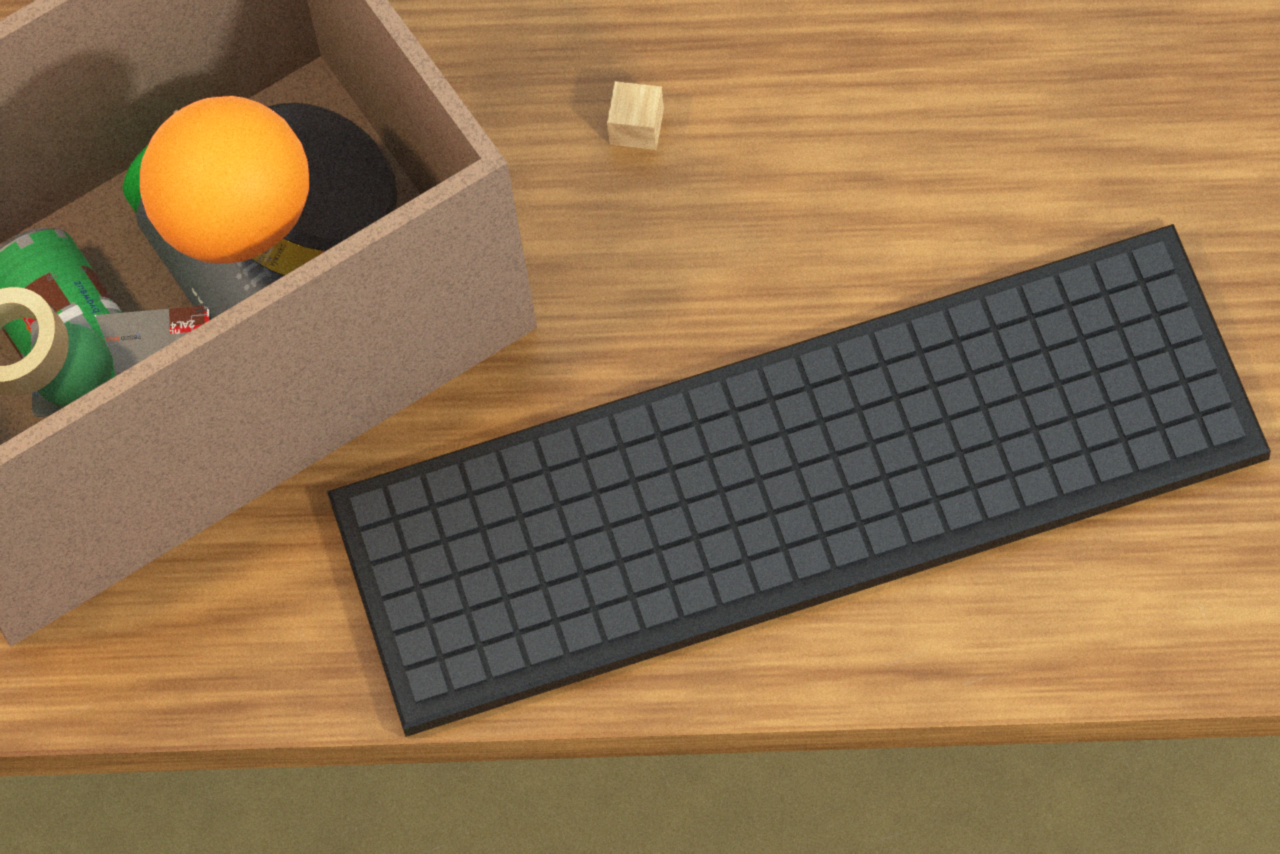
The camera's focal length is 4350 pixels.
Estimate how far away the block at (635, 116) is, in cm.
217.5
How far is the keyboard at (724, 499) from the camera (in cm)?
209.3
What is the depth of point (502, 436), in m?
2.104
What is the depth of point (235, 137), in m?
1.984
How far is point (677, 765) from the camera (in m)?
2.761
